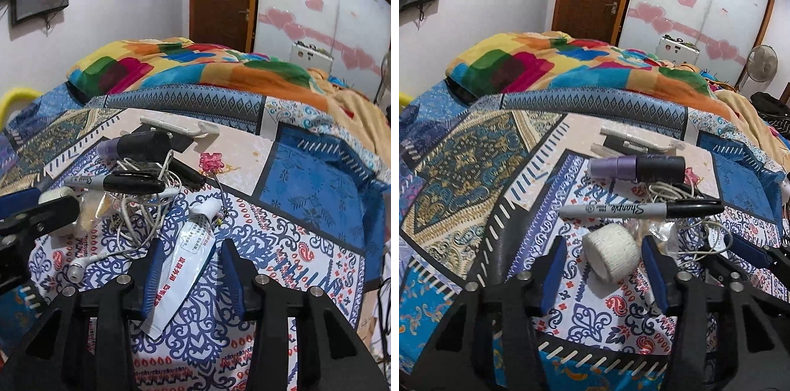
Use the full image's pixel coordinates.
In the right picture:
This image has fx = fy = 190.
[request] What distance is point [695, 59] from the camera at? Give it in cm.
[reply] 106.5 centimeters.
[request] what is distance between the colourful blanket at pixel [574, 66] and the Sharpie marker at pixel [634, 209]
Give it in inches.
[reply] 15.2 inches.
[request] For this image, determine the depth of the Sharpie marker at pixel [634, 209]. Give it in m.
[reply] 0.126 meters.
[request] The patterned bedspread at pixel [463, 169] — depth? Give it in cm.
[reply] 15.7 centimeters.
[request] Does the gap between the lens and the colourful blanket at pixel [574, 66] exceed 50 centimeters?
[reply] No.
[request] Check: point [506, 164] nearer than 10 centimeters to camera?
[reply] No.
